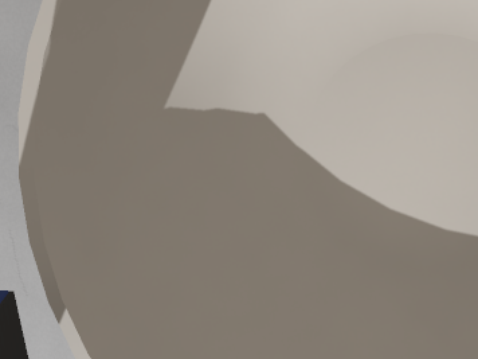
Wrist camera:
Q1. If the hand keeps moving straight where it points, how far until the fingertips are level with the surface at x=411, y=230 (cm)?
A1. 2.5cm.

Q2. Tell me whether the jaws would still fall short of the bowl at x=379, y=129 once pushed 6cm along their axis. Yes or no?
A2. No.

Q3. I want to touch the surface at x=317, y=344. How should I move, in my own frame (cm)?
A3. Right 0.5cm; down 1.8cm; forward 1.8cm.

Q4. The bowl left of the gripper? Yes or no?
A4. No.

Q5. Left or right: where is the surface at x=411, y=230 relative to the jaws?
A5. Right.

